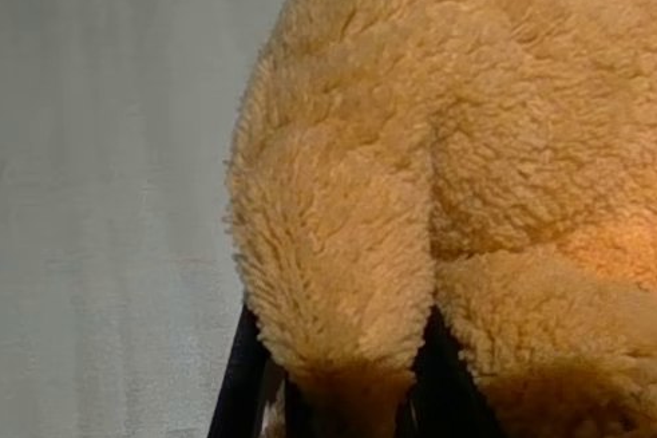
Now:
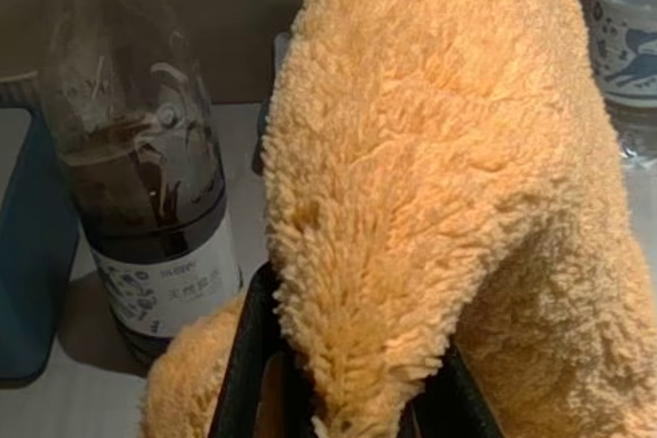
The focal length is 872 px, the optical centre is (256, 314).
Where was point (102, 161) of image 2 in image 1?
out of view
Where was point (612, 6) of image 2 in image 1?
out of view
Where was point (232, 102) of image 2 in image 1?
out of view
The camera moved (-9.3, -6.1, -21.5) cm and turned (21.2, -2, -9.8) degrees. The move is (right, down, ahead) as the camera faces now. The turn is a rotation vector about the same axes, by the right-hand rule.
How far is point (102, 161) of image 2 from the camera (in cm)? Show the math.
Same point in image 1: out of view, so can't triangulate
Depth by eye ≈ 31.3 cm
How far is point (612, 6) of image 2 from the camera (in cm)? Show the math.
Same point in image 1: out of view, so can't triangulate
Depth by eye ≈ 42.9 cm
